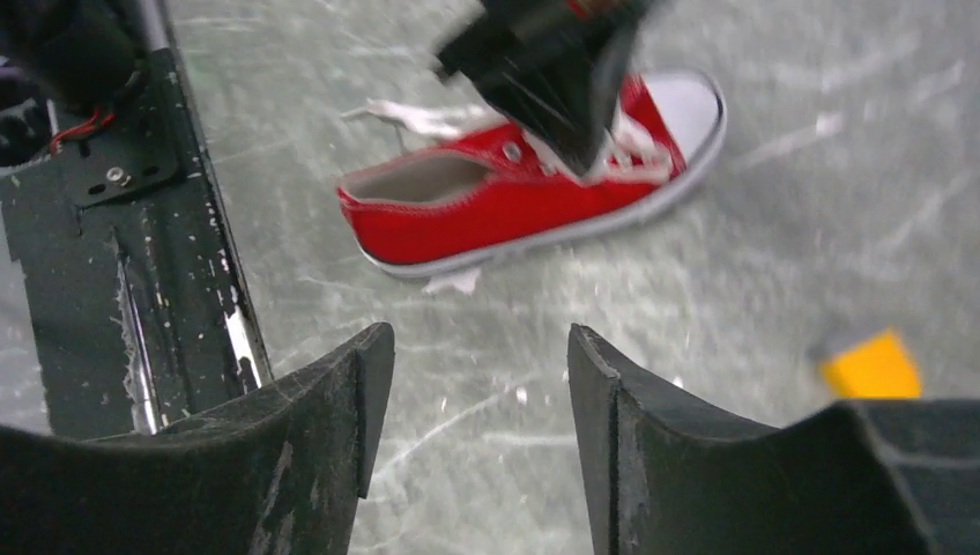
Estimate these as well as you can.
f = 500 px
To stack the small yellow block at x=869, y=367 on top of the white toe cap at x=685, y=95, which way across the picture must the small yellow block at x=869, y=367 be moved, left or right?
Left.
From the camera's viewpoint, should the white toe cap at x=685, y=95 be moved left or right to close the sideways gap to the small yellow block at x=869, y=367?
Right.
